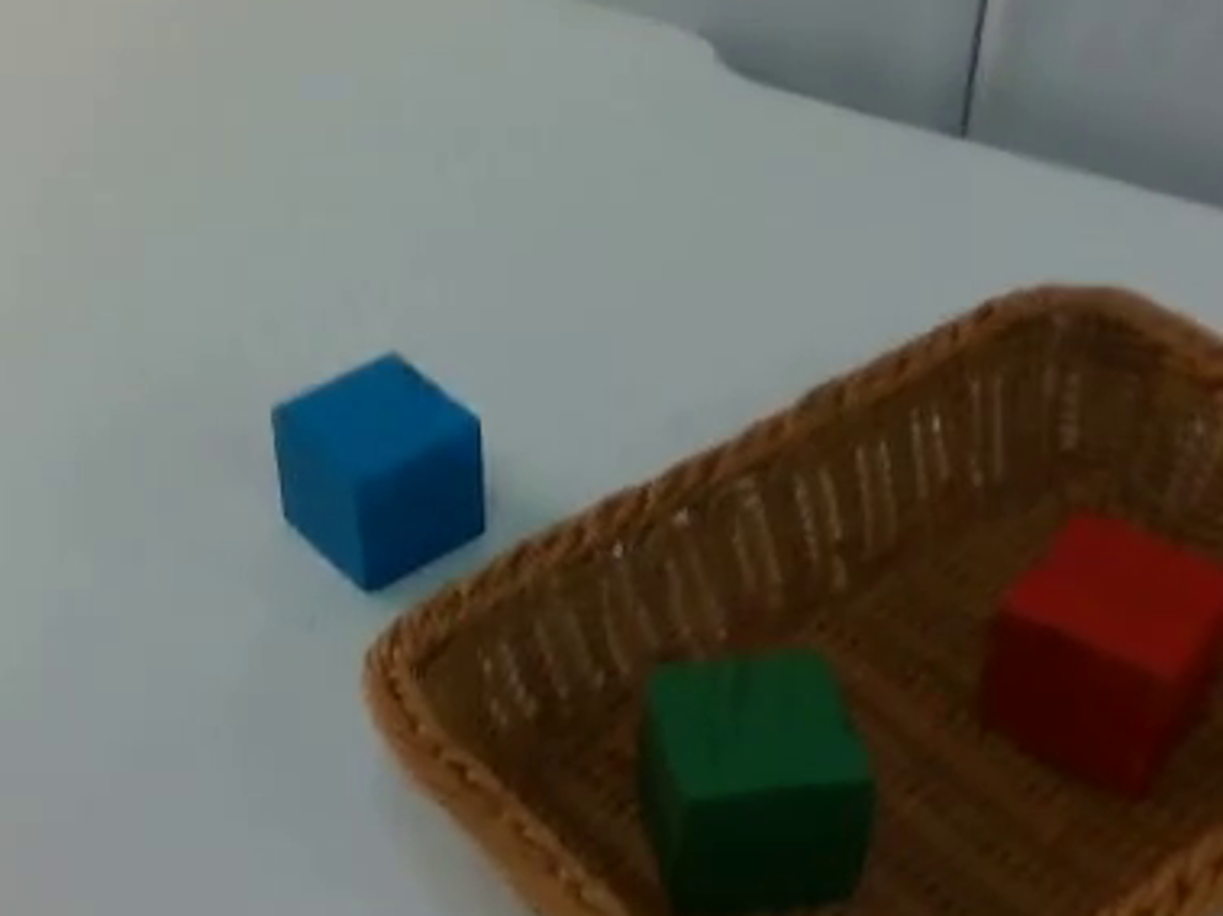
(1) What's the grasp width for the red cube @ x=1111, y=633?
Solution: Around 6 cm.
(2) would the green cube @ x=759, y=795 be more than 13 cm across
Solution: No.
(3) Which is at a greater distance from the camera, the basket or the green cube @ x=759, y=795?
Solution: The basket.
(4) What's the camera depth reading for the blue cube @ x=379, y=456?
Solution: Around 61 cm.
